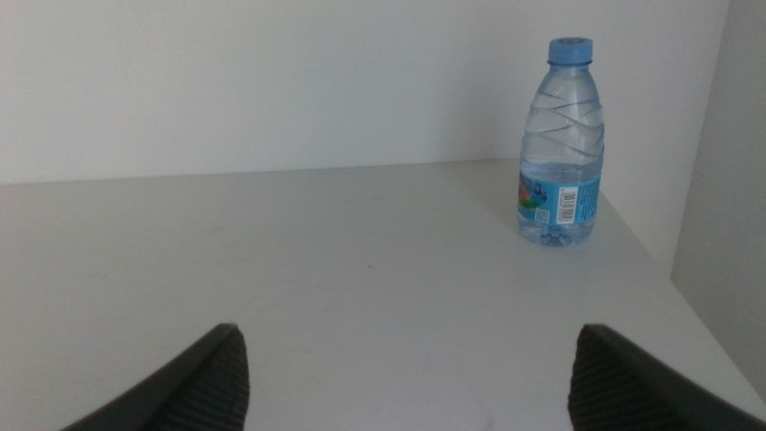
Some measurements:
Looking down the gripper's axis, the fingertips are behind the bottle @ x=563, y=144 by 31.6 cm.
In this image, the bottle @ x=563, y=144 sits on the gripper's right.
